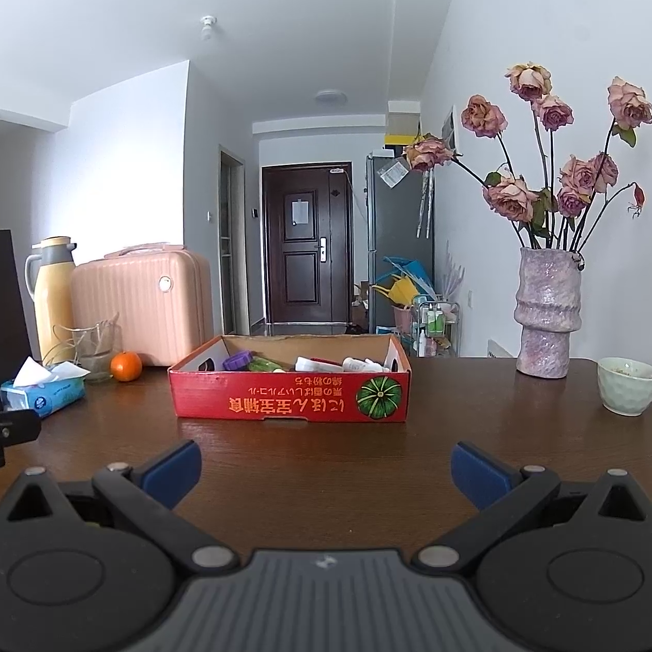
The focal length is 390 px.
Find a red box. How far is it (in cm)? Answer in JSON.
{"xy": [290, 396], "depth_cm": 49.3}
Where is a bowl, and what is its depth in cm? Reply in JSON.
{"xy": [629, 386], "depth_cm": 43.0}
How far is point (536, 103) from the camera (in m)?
0.415
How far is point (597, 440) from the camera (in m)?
0.401
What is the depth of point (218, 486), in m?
0.358
